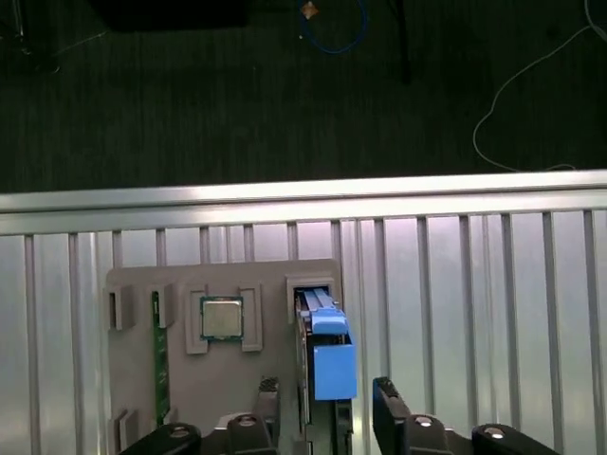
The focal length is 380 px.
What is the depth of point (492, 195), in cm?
34.7
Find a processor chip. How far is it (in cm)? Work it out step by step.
Pixel: (221, 319)
Edge pixels: (201, 318), (243, 318)
Size in pixels = 243 − 201 = 42 px
Actual size ≈ 3.5 cm
Distance = focal length × actual size / size in pixels = 380 × 3.5 / 42 = 31.7 cm
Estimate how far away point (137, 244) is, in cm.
33.5
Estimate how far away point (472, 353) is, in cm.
34.3
